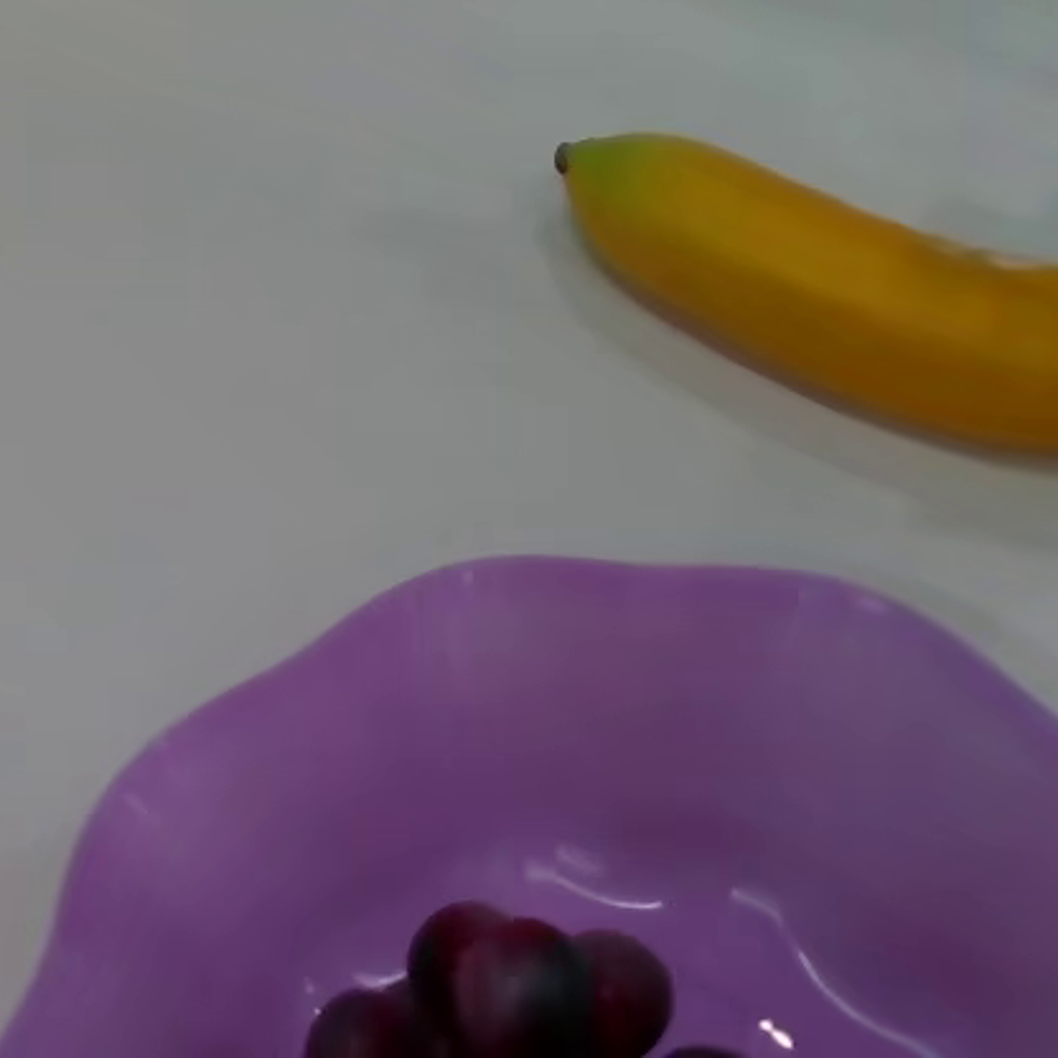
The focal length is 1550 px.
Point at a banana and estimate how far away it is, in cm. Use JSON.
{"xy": [858, 293], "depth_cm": 34.7}
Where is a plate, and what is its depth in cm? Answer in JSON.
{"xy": [298, 754], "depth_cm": 29.0}
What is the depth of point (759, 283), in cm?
35.6
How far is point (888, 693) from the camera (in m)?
0.28
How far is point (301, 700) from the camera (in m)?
0.29
